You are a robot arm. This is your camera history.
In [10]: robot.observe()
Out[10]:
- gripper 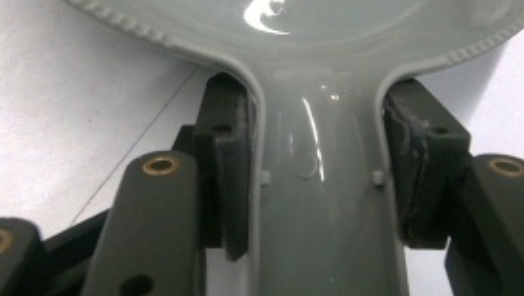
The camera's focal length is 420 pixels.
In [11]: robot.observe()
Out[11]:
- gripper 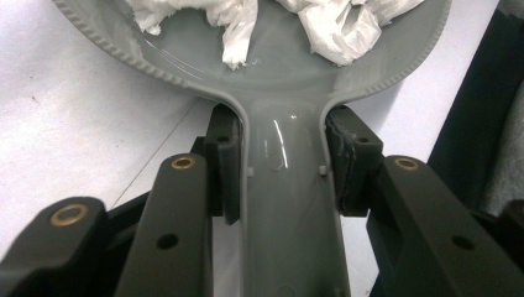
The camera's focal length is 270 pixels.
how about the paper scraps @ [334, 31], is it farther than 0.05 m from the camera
yes

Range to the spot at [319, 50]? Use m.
0.117 m or so.

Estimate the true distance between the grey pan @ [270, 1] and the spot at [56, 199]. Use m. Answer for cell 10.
approx 0.078 m

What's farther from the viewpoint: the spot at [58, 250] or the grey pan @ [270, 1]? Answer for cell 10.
The grey pan @ [270, 1], it's more distant.

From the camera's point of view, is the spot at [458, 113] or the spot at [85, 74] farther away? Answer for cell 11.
That's the spot at [458, 113].

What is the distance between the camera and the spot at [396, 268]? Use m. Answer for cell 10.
Its depth is about 0.082 m.

